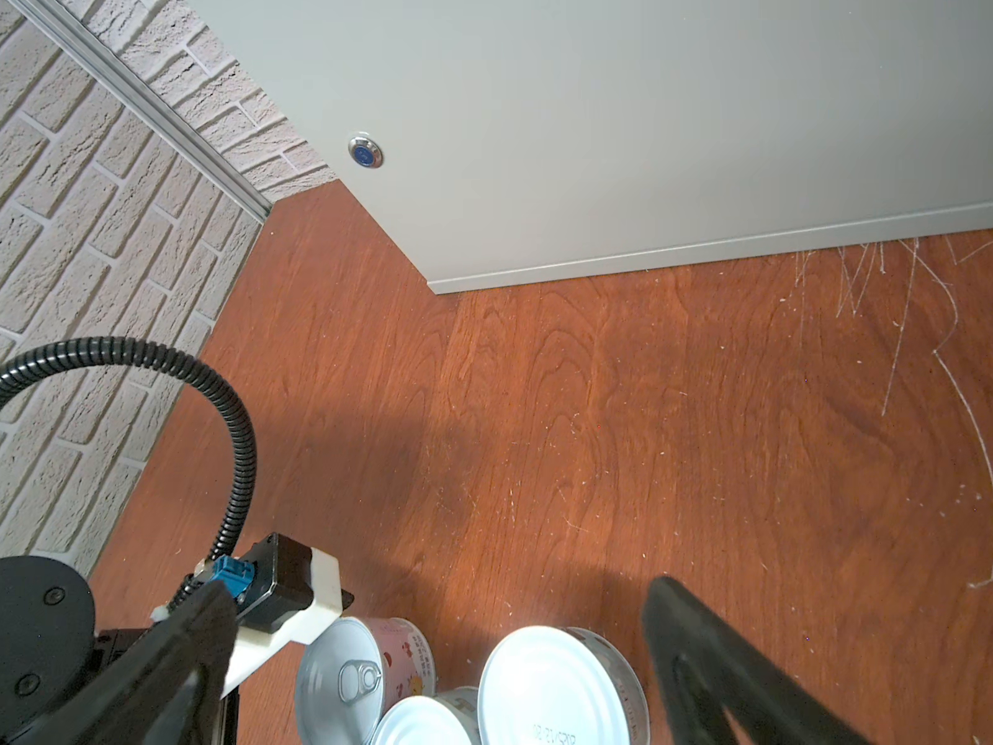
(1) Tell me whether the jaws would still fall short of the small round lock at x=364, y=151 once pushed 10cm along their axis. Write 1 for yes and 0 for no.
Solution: 1
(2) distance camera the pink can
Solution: ~26.4cm.
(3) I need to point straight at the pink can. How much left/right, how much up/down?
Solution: 4.1cm left; 19.1cm down.
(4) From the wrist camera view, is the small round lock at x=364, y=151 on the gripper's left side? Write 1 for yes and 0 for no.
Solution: 1
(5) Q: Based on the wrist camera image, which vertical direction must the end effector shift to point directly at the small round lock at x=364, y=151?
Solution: Up.
